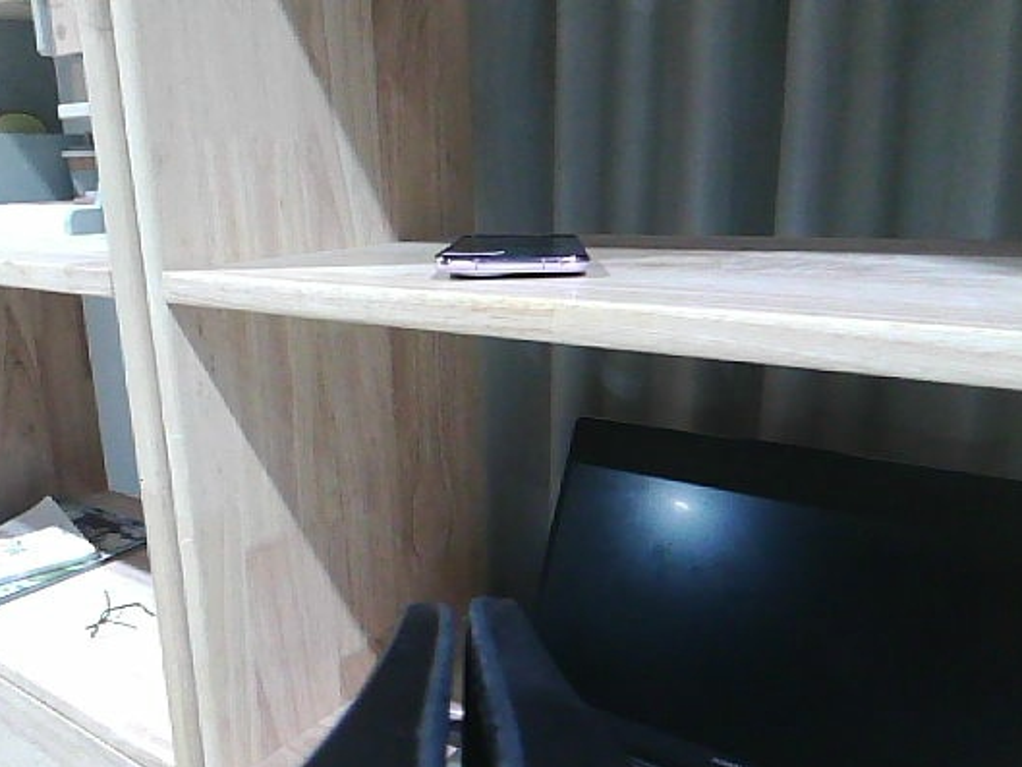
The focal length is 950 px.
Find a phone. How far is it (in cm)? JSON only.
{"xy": [476, 255], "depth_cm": 45.1}
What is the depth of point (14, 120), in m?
0.893
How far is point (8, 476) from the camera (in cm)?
111.1
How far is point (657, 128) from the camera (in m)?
0.698
